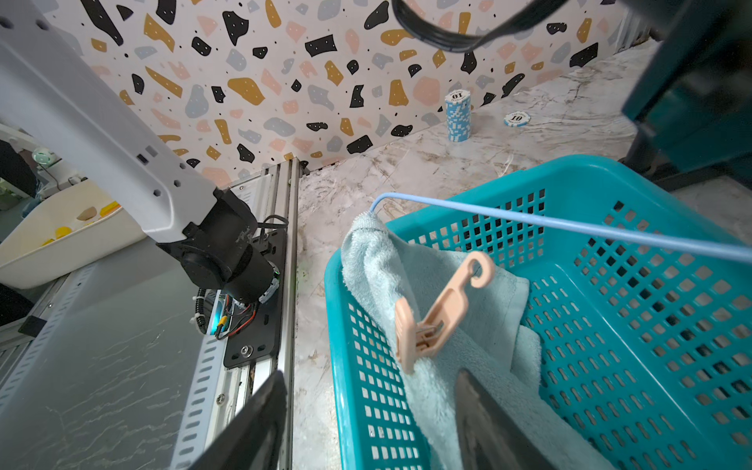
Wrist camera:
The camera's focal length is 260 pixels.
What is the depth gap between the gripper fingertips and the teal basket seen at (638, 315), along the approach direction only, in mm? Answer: 104 mm.
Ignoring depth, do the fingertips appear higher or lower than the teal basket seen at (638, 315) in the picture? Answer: In the picture, the fingertips appear lower than the teal basket seen at (638, 315).
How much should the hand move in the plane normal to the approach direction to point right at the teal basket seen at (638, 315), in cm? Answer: Shift 21.8 cm right and 6.4 cm down.
